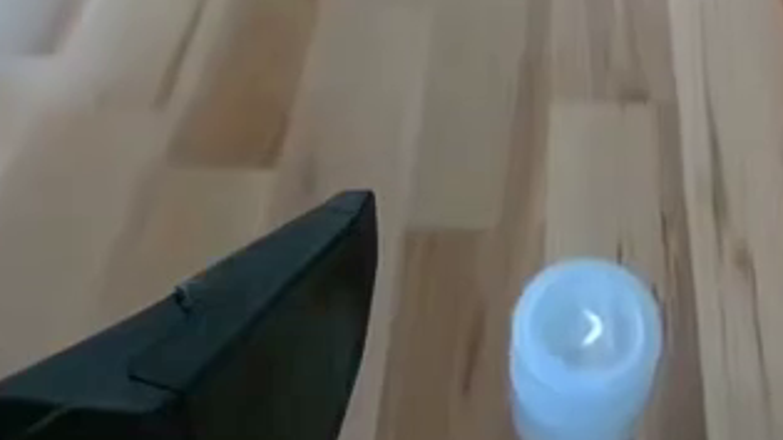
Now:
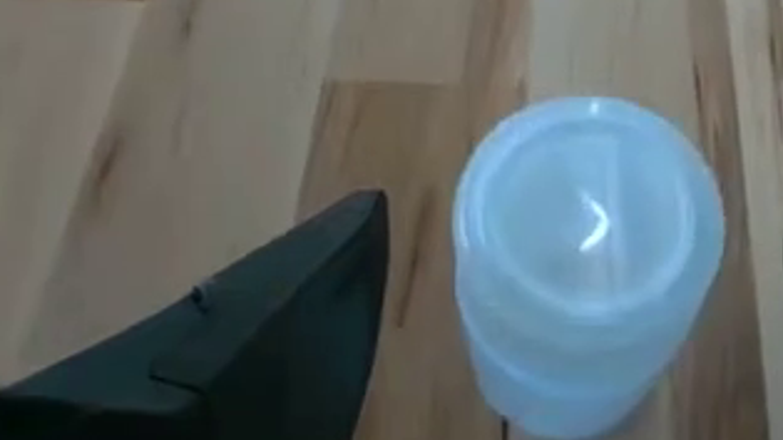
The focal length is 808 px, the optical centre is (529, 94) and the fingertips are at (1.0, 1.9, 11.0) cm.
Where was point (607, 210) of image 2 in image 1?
[601, 319]
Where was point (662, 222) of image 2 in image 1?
[629, 329]
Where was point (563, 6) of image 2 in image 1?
[570, 170]
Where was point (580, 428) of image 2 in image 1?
out of view
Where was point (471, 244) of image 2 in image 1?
[521, 342]
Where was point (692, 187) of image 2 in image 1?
[645, 312]
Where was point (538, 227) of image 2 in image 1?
[558, 331]
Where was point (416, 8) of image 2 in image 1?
[466, 173]
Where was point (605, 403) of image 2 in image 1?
out of view
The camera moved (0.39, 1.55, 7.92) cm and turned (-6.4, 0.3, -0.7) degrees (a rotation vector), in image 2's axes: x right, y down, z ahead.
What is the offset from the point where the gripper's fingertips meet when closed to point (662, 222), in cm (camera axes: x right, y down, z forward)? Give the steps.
Match in image 1: (629, 329)
Lens distortion: small
With the camera's turn undone = (629, 329) rotated by (6.4, -0.3, 0.7) degrees = (620, 235)
Parallax in x = 620 - 662 = -42 px
Pixels from centre = 620 - 529 = 91 px
Depth = (focal length * move right - pixels from centre * move ahead) / parallax = (808 * 0.39 - 91 * 7.92) / (-42) = (315.12 - 720.72) / (-42) = -405.6 / (-42) = 9.7 cm
Right of the camera = (x - centre x) * depth / focal length = (662 - 529) * 9.7 / 808 = 1.6 cm
Down from the camera = (y - centre y) * depth / focal length = (222 - 94) * 9.7 / 808 = 1.5 cm
Offset = (right, down, depth) - fingertips = (1.6, 1.5, 9.7) - (1.0, 1.9, 11.0) = (0.6, -0.4, -1.3) cm
Between the fingers? yes
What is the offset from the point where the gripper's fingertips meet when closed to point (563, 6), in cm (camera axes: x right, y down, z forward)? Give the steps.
Match in image 1: (570, 170)
Lens distortion: small
With the camera's turn undone = (570, 170) rotated by (6.4, -0.3, 0.7) degrees = (565, 80)
Parallax in y = 80 - 6 = 74 px
Pixels from centre = 80 - 94 = -14 px
Depth = (focal length * move down - pixels from centre * move ahead) / parallax = (808 * 1.55 - (-14) * 7.92) / 74 = (1252.4 - (-110.88)) / 74 = 1363.28 / 74 = 18.4 cm
Right of the camera = (x - centre x) * depth / focal length = (563 - 529) * 18.4 / 808 = 0.8 cm
Down from the camera = (y - centre y) * depth / focal length = (6 - 94) * 18.4 / 808 = -2.0 cm
Offset = (right, down, depth) - fingertips = (0.8, -2.0, 18.4) - (1.0, 1.9, 11.0) = (-0.2, -3.9, 7.4) cm
Between the fingers? no
